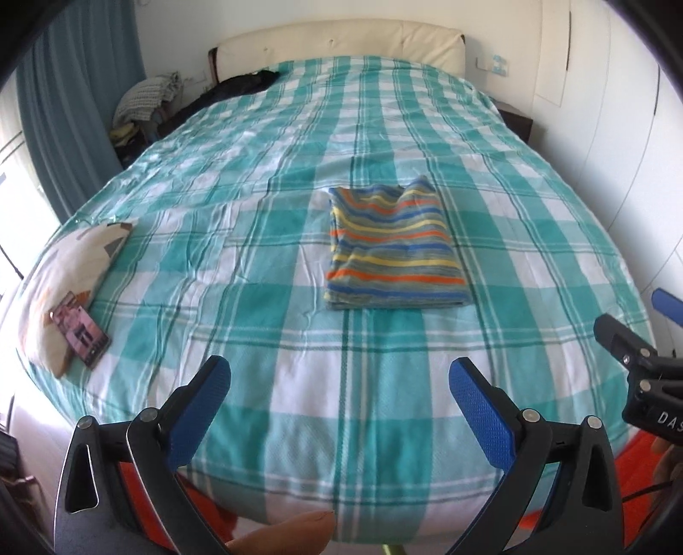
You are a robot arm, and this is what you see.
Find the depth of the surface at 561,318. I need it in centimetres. 29.1 cm, roughly.
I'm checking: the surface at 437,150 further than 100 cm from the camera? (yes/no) No
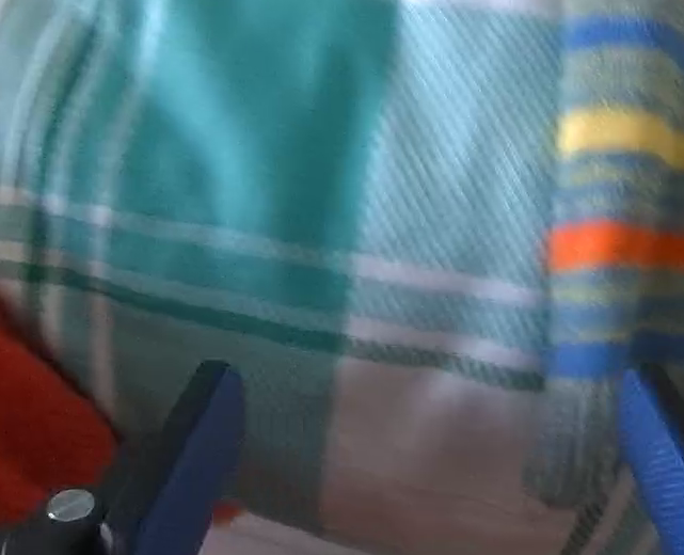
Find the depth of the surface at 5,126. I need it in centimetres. 18.3 cm, roughly.
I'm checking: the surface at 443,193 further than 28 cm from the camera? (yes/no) No
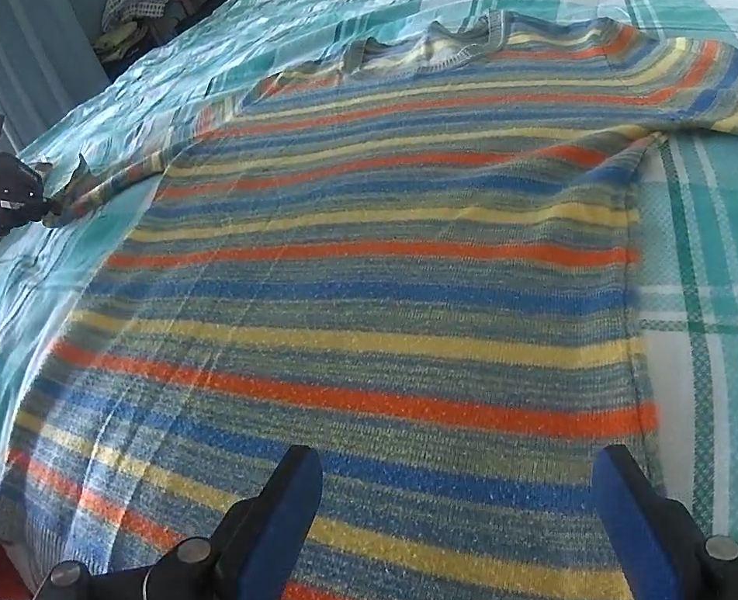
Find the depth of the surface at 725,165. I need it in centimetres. 20.4 cm, roughly.
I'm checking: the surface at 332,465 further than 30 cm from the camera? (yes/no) No
